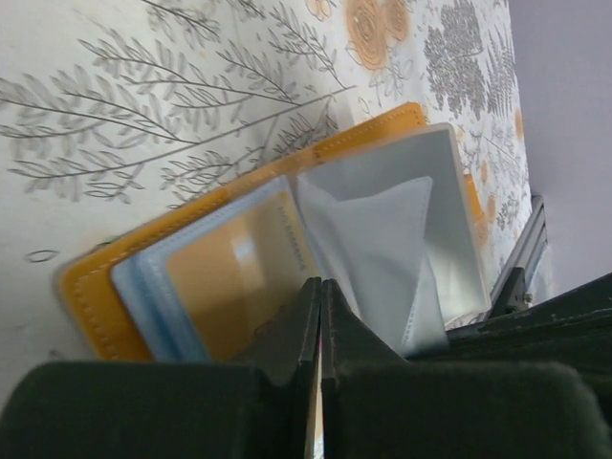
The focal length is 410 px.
Need to know the nearer one: pixel (259, 252) or pixel (177, 338). Answer in a sentence.

When pixel (259, 252) and pixel (177, 338) are compared by distance to the camera, the closer is pixel (177, 338).

Need to know the nearer one: pixel (291, 164) or pixel (148, 302). Answer in a sentence.

When pixel (291, 164) and pixel (148, 302) are compared by distance to the camera, the closer is pixel (148, 302).

Need to know the nearer one: pixel (87, 121) or pixel (347, 280). Answer in a sentence.

When pixel (87, 121) and pixel (347, 280) are compared by distance to the camera, the closer is pixel (87, 121).

I'd like the distance from the camera to pixel (222, 280). Report lengths in centimetres. Answer in a sentence.

The distance between the camera and pixel (222, 280) comes out to 12.5 centimeters.

